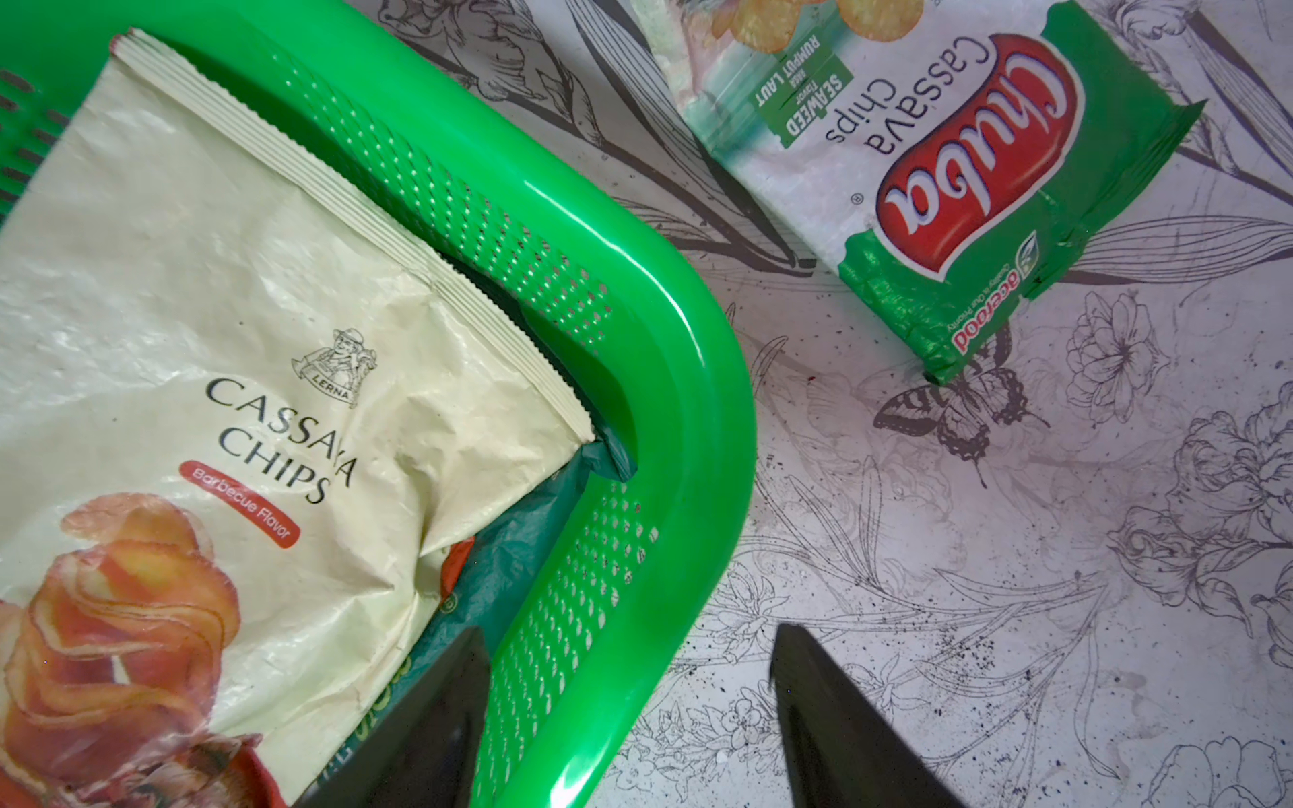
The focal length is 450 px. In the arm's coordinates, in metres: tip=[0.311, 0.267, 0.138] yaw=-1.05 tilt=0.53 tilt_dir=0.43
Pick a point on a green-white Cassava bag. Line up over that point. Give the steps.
Green-white Cassava bag: pixel (965, 182)
Spot straight below the gripper: (631, 588)
Offset right in the image ≈ 0.157 m
Offset up in the image ≈ 0.152 m
Image right, in the arm's axes = (cos(yaw), sin(yaw)) = (cos(-1.05), sin(-1.05)) = (0.498, -0.867)
Image up, in the arm's axes = (-sin(yaw), cos(yaw)) = (0.867, 0.498)
Move = offset right · image right + offset up · image up = 0.157 · (0.498, -0.867) + 0.152 · (0.867, 0.498) = (0.210, -0.060) m
Target = tip + move = (0.311, 0.267) + (0.210, -0.060) = (0.521, 0.207) m
Distance to move = √(0.210² + (-0.060)²) = 0.218 m
Already lined up (within 0.02 m)? 0.218 ≥ 0.02, so no
